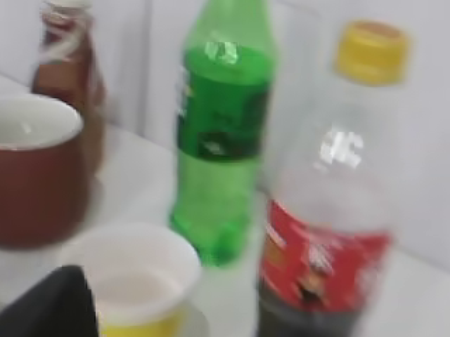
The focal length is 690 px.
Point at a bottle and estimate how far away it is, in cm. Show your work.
Location: (229, 45)
Edge pixels: (181, 87), (267, 97)
Size in pixels = √((267 − 181)² + (97 − 87)²) = 87 px
Actual size ≈ 5.4 cm
Distance from the camera = focal length × actual size ÷ size in pixels = 690 × 5.4 ÷ 87 = 42.8 cm
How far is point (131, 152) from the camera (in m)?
0.615
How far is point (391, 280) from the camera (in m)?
0.480
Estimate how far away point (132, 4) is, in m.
0.583
